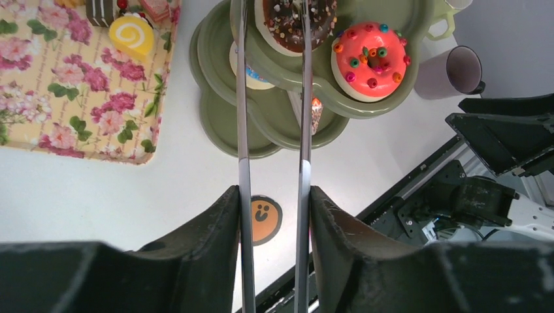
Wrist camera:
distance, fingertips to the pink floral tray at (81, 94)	39 centimeters.
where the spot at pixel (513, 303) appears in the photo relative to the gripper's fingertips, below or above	Below.
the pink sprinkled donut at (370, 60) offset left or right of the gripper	8 centimeters right.
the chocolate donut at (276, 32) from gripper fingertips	13 centimeters.
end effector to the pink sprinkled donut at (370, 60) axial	13 centimeters.
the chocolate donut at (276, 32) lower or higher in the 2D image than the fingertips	Higher.
